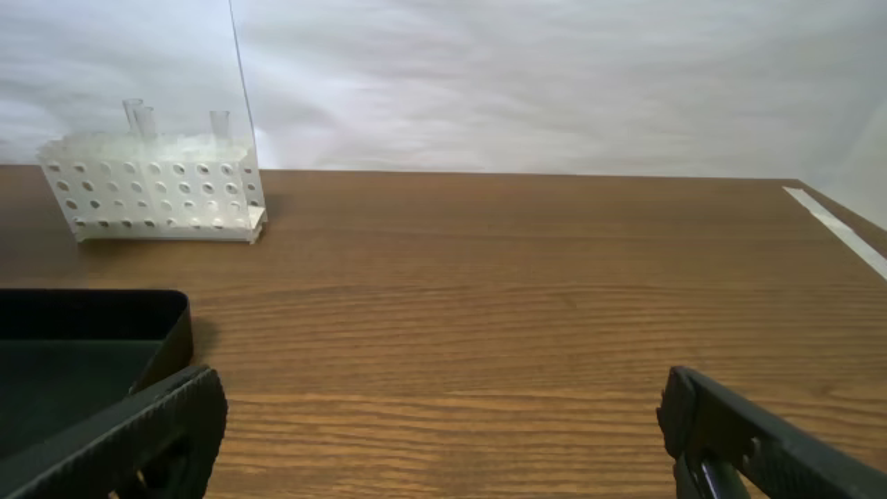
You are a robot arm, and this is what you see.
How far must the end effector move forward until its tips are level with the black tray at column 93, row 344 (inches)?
Moving straight along its axis, the tool tip reaches the level of the black tray at column 93, row 344 after 7.2 in.

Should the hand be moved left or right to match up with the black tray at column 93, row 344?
In this image, the black tray at column 93, row 344 sits on the gripper's left.

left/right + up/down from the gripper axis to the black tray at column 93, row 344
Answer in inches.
To center the black tray at column 93, row 344 on the tool axis, the gripper moves 10.2 in to the left and 5.6 in down.

